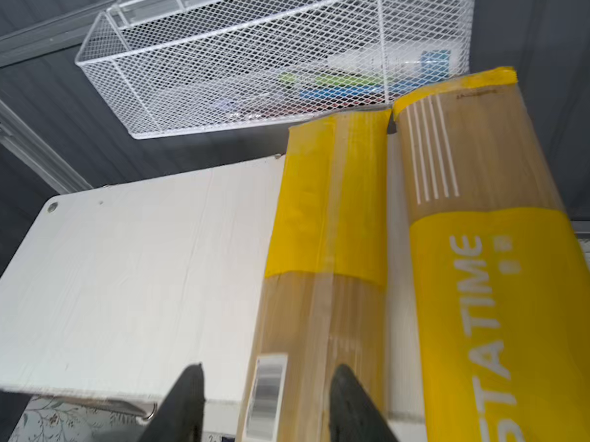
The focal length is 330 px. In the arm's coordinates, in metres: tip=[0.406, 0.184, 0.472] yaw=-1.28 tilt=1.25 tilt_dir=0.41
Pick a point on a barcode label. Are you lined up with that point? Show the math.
Barcode label: at (260, 433)
Spot straight below the gripper: (322, 436)
Offset right in the image ≈ -0.031 m
Offset up in the image ≈ 0.002 m
Image right, in the arm's axes = (cos(yaw), sin(yaw)) = (cos(-1.28), sin(-1.28)) = (0.287, -0.958)
Image up, in the arm's axes = (-sin(yaw), cos(yaw)) = (0.958, 0.287)
Move = offset right * image right + offset up * image up = -0.031 * (0.287, -0.958) + 0.002 * (0.958, 0.287) = (-0.007, 0.030) m
New position = tip + move = (0.406, 0.184) + (-0.007, 0.030) = (0.399, 0.214) m
Distance to move = sqrt((-0.007)^2 + 0.030^2) = 0.031 m
Lined up (within 0.02 m)? 0.031 >= 0.02, so no
